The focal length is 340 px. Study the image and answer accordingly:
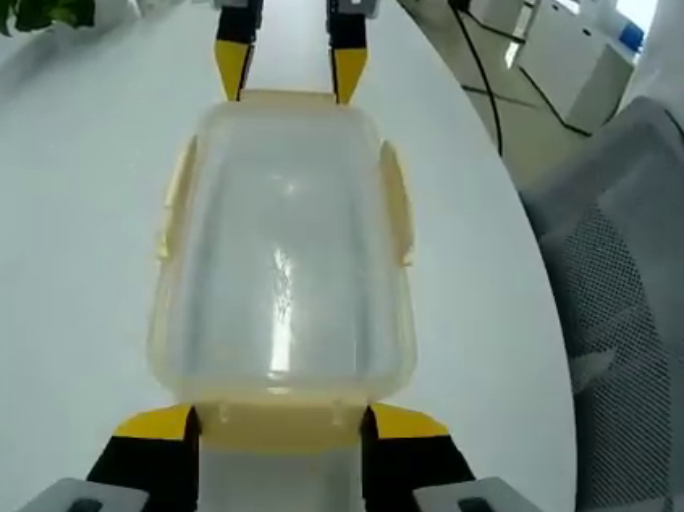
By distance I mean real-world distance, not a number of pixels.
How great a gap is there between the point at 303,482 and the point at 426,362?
0.338 ft

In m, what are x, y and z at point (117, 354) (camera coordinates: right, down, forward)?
(-0.137, 0.063, 0.173)

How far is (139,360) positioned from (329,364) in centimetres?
11.5

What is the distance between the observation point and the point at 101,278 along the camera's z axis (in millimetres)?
195

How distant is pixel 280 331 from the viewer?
0.192 metres

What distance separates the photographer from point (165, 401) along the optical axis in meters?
0.166

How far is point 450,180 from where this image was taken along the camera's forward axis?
290 mm

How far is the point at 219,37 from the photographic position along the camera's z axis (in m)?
0.166

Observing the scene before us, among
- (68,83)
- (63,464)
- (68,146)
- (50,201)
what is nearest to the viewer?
(63,464)

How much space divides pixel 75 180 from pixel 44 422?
20.8cm

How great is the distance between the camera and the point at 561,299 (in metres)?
0.270

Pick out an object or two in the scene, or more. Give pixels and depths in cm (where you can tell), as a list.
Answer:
- yellow end latch (282, 420): 11.4 cm
- grey mesh chair (646, 276)
- clear plastic container (282, 244)
- black cable (468, 37)

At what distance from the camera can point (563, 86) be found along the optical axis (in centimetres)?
187.1

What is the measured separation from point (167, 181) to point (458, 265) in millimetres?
235

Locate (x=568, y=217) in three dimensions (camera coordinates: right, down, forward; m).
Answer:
(0.213, -0.034, 0.267)

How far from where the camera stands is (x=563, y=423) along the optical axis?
193 mm

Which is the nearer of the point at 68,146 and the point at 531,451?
the point at 531,451

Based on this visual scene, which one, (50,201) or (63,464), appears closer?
(63,464)
